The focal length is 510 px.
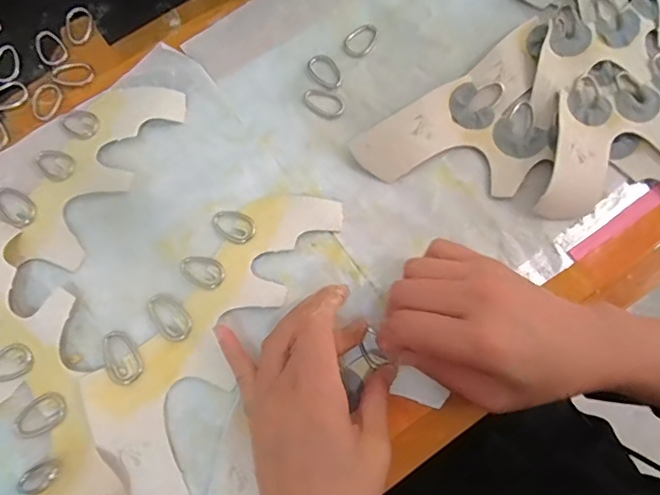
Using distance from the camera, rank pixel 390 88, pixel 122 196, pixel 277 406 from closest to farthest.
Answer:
pixel 277 406 → pixel 122 196 → pixel 390 88

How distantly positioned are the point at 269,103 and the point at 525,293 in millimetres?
211

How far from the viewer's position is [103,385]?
295 mm

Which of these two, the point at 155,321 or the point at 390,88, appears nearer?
the point at 155,321

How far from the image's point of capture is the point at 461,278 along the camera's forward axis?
0.897 ft

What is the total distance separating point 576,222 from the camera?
35.1cm

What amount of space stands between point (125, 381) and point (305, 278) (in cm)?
12.7

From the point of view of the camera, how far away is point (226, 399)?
302mm

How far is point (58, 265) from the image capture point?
318mm

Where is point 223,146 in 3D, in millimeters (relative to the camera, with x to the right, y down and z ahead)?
(-74, -69, 349)

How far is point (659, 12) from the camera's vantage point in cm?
39.4

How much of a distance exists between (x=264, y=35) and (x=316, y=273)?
0.588 feet

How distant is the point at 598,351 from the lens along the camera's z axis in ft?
0.885

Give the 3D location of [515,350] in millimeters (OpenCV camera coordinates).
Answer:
(91, 51, 252)

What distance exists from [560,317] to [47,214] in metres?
0.320

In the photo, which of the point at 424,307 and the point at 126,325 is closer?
the point at 424,307

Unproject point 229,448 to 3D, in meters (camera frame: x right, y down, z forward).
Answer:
(-0.060, 0.120, 0.296)

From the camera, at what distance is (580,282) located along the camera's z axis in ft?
1.129

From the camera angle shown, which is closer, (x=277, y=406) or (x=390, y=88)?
(x=277, y=406)

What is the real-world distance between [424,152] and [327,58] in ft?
0.324

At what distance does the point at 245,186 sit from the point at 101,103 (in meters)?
0.116

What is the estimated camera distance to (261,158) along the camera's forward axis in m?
0.348

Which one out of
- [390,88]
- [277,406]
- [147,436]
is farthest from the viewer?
[390,88]
